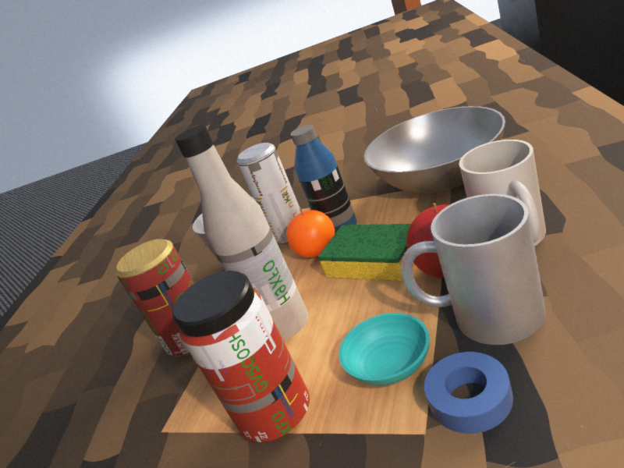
- Straight-line distance, the sponge at pixel (366, 252) to the bowl at pixel (384, 349) in centimetres? Answer in JSON.
- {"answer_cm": 13.0}
- Straight-line distance, the point at (423, 318) to the mug at pixel (484, 271) in centimetres? Answer in JSON.
- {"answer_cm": 11.4}
- Straight-line distance, the point at (500, 198) to the point at (465, 366) in centimetres? Answer in JSON.
- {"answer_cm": 14.5}
- Straight-line distance, the point at (550, 273) to the point at (320, 430) in centimetres? Answer in JSON.
- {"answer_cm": 26.1}
- Straight-line distance, the point at (434, 46) to the point at (293, 373) in centimetres? Answer in JSON.
- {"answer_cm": 112.0}
- Tell me the distance from the viewpoint to the mug at pixel (484, 271). In centimetres, please. Answer in JSON.
- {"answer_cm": 41.6}
- Depth estimate for the sponge at pixel (366, 252), please. In centimetres, please. Answer in JSON.
- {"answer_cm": 58.8}
- The point at (293, 373) and the point at (423, 318): which of them is farther from the lens? Answer in JSON.
- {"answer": "point at (423, 318)"}
